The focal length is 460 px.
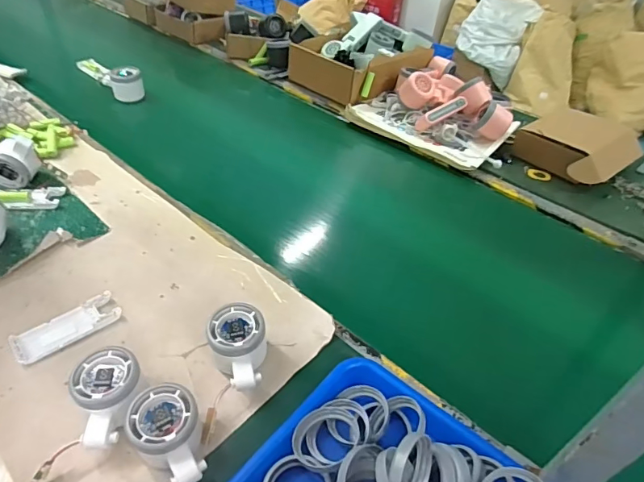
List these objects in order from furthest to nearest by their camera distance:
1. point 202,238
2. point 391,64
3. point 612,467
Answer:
point 391,64 > point 202,238 > point 612,467

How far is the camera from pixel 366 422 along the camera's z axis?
0.412 m

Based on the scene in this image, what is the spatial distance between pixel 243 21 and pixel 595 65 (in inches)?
72.92

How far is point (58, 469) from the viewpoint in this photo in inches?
15.25

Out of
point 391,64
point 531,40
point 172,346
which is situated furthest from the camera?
point 531,40

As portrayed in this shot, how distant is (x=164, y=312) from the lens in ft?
1.708

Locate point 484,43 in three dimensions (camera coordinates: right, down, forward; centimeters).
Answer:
(74.7, -90.7, 211.2)

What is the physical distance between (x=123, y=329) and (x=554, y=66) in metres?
2.151

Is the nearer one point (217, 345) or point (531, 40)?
point (217, 345)

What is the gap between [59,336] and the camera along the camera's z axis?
0.478 meters

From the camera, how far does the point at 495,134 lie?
0.825 m

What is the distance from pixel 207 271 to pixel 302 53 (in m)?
0.581

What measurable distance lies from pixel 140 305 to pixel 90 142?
1.259 feet

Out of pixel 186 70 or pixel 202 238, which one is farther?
pixel 186 70

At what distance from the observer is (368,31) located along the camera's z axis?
3.325 feet

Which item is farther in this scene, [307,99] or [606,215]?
[307,99]

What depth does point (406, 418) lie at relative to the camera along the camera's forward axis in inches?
16.95

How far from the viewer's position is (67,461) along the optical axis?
0.392m

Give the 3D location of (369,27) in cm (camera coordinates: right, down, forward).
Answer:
(10.4, -47.1, 101.4)

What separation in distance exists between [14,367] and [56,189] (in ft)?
0.928

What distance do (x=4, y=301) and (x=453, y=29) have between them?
2419 millimetres

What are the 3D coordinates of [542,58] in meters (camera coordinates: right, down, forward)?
(0.975, -0.808, 2.030)

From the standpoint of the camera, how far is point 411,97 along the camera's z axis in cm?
85.5
